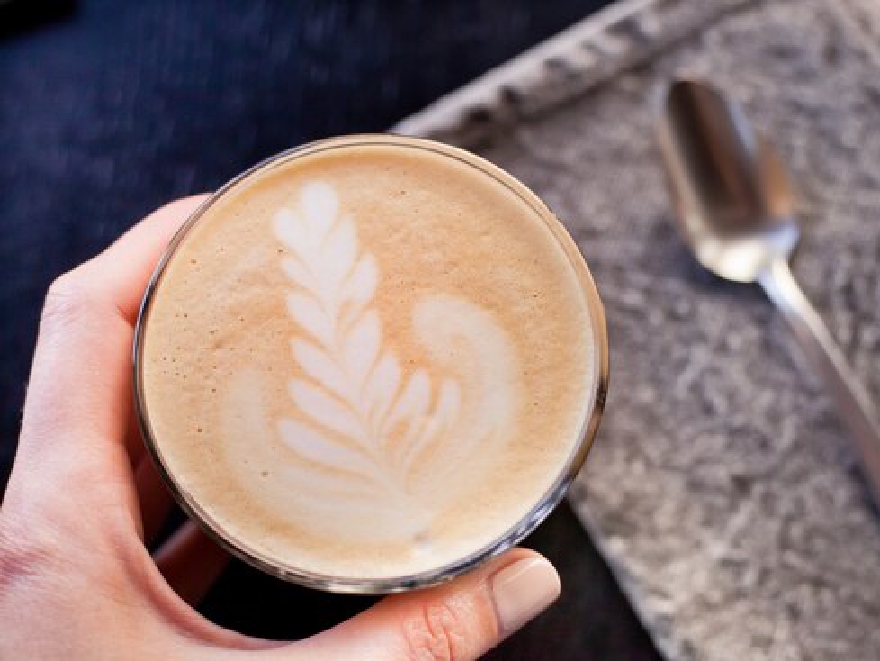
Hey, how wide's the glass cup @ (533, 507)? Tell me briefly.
Around 8.2 centimeters across.
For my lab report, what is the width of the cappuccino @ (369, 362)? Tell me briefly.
Just about 8.3 centimeters.
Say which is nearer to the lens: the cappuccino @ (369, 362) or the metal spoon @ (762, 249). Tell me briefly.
Looks like the cappuccino.
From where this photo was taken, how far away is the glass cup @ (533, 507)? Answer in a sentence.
It's 29.0 centimeters away.
